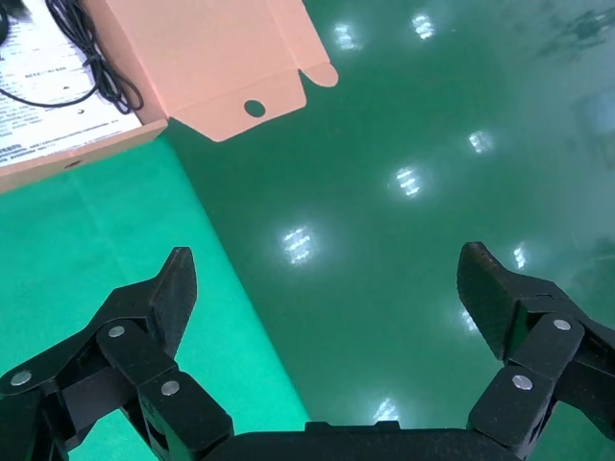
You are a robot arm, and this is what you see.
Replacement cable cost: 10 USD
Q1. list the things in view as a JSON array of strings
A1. ["open cardboard box", "black cable", "printed paper", "green mat or sheet", "glossy dark green surface", "black gripper fingers"]

Q2. Compare the depth of the spot at (49, 157) and the spot at (269, 233). Which is farther?
A2. The spot at (269, 233)

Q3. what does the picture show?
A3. A black two-finger gripper is over a glossy green surface, with a lighter green sheet on the left and an open cardboard box holding a black cable and printed paper at the top left.

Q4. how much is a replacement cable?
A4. A replacement cable costs 10 USD.

Q5. How far from the box seen at (54, 168) is the spot at (110, 330)?
A5. 32.9 cm

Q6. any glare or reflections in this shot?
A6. Yes, bright light reflections on the green surface

